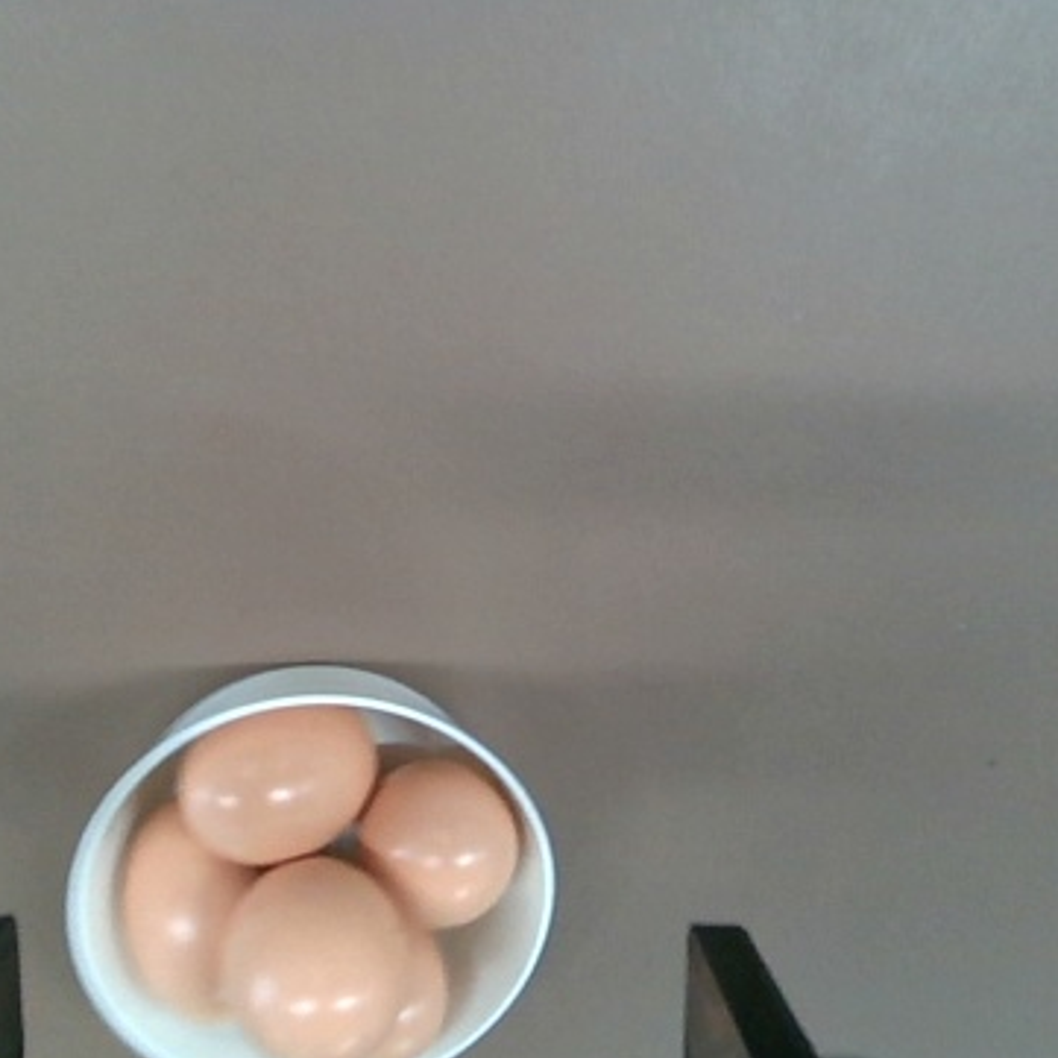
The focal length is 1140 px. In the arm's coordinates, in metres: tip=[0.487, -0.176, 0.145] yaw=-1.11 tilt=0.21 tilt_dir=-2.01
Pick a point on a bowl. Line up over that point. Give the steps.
Bowl: pixel (101, 921)
Spot straight below the gripper: (318, 607)
Gap right in the picture ~ -0.058 m
Gap up in the picture ~ -0.067 m
Picture right, in the arm's axes = (cos(yaw), sin(yaw)) = (cos(-1.11), sin(-1.11)) = (0.445, -0.896)
Picture up, in the arm's axes = (-sin(yaw), cos(yaw)) = (0.896, 0.445)
Move = gap right * picture right + gap up * picture up = -0.058 * (0.445, -0.896) + (-0.067) * (0.896, 0.445) = (-0.086, 0.022) m
Target = tip + move = (0.487, -0.176) + (-0.086, 0.022) = (0.401, -0.154) m
Distance to move = sqrt((-0.086)**2 + 0.022**2) = 0.089 m
Already lined up (within 0.02 m)? 0.089 >= 0.02, so no
